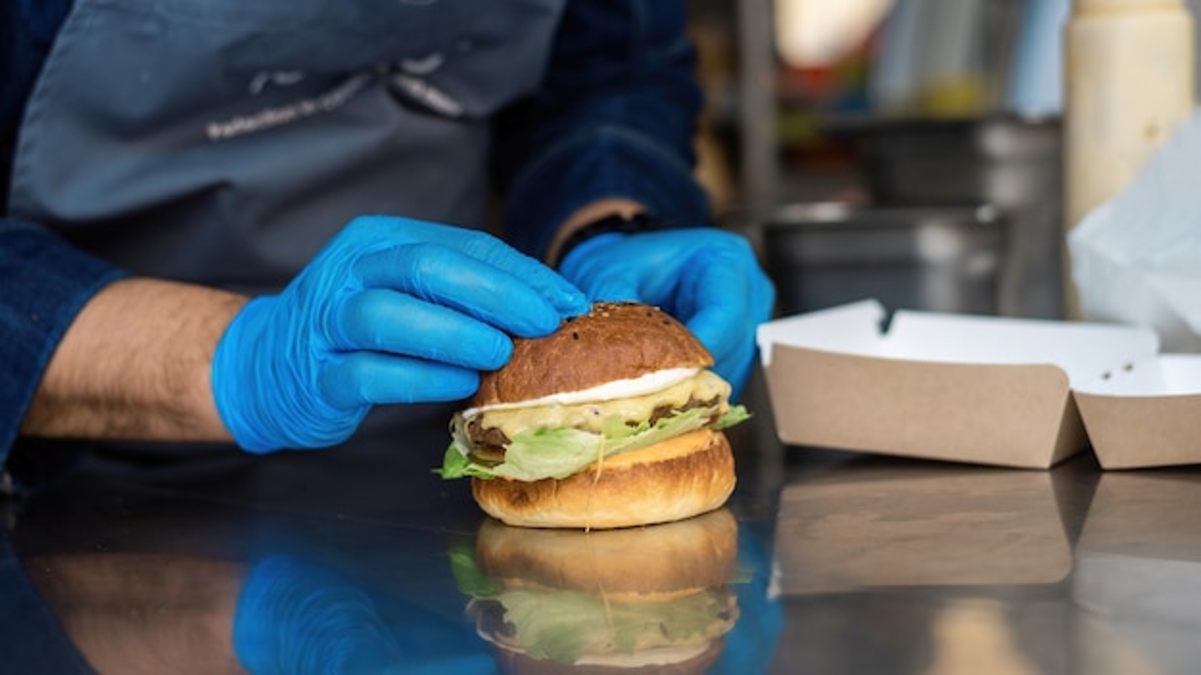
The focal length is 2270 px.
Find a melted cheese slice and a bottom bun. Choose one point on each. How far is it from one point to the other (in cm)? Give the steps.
Melted cheese slice: at (603, 407), depth ≈ 94.4 cm
Bottom bun: at (620, 488), depth ≈ 93.9 cm
Offset across the image ≈ 3.4 cm
Depth offset = 94.4 − 93.9 = 0.5 cm
Straight-line distance = √(offset across the image² + depth offset²) = √(3.4² + 0.5²) = 3.4 cm
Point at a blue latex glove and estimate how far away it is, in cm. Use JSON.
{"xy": [378, 328], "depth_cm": 93.5}
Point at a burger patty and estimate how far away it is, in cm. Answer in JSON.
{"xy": [501, 438], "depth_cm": 95.0}
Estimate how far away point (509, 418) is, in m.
0.953
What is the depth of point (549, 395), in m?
0.939
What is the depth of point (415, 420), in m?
1.258
